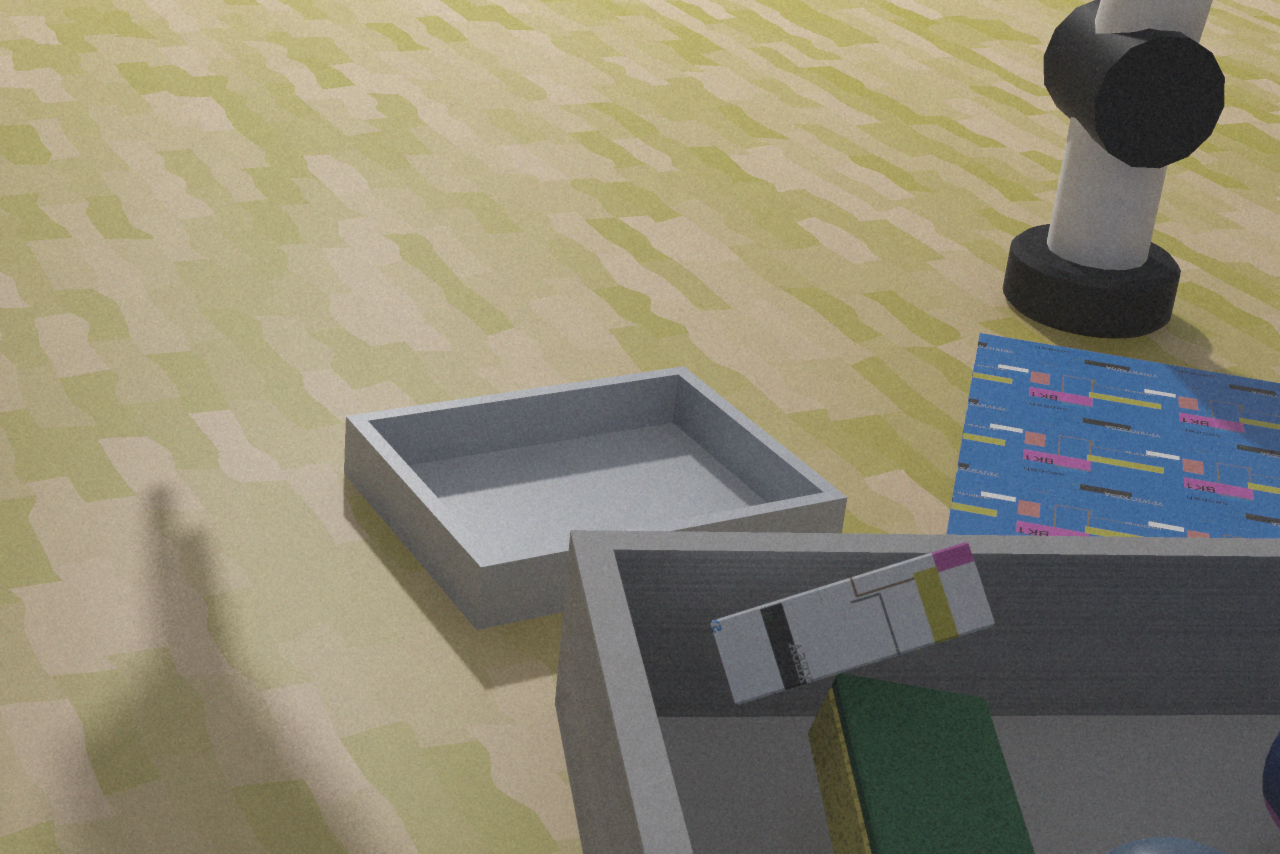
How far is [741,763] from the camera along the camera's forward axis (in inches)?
29.28

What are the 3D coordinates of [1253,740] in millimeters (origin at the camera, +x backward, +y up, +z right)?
(-790, -121, 237)

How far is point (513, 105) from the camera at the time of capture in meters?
1.44

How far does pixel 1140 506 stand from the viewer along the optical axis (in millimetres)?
924

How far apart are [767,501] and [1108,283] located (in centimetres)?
31.2

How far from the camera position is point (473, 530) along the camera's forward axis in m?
0.88

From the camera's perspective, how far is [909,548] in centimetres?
75.2

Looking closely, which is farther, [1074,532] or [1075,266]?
[1075,266]

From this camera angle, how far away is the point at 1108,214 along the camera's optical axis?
113.8cm

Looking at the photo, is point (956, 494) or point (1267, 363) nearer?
point (956, 494)

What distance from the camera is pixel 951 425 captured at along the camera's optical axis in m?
1.03

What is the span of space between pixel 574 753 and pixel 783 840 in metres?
0.08

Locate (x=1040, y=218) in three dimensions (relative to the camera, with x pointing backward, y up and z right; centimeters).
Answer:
(-132.6, 13.5, 26.0)

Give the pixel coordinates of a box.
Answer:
(852, 623)

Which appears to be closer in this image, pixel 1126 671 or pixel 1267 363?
pixel 1126 671

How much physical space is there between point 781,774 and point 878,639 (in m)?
0.12

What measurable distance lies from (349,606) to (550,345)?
0.28 m

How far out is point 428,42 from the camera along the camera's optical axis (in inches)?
61.39
